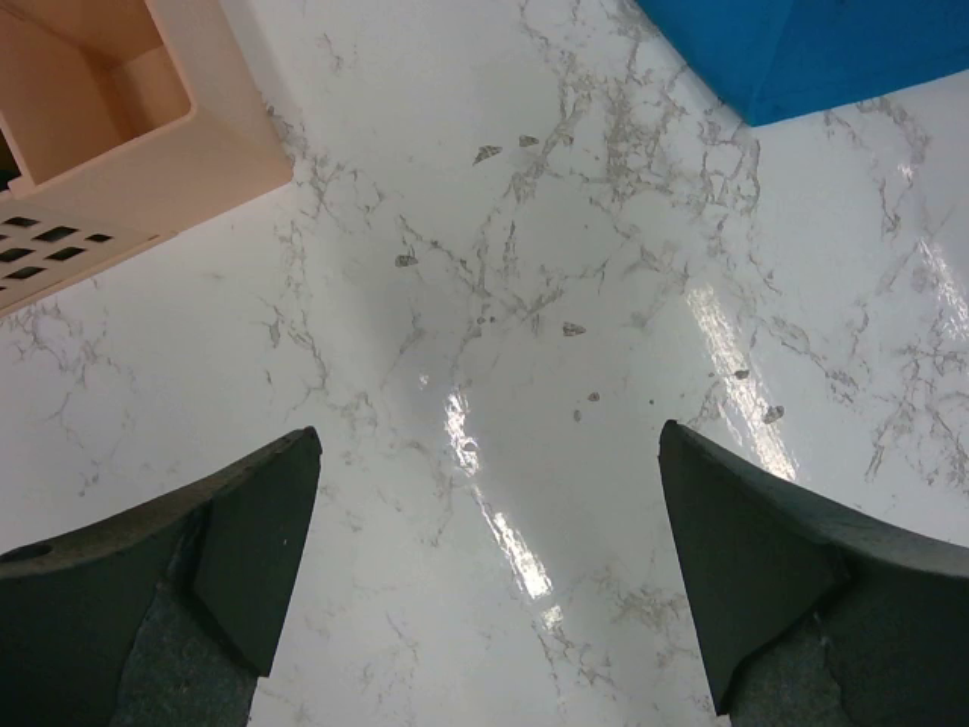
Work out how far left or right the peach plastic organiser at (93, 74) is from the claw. 17.7 cm left
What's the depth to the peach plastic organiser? approximately 26.2 cm
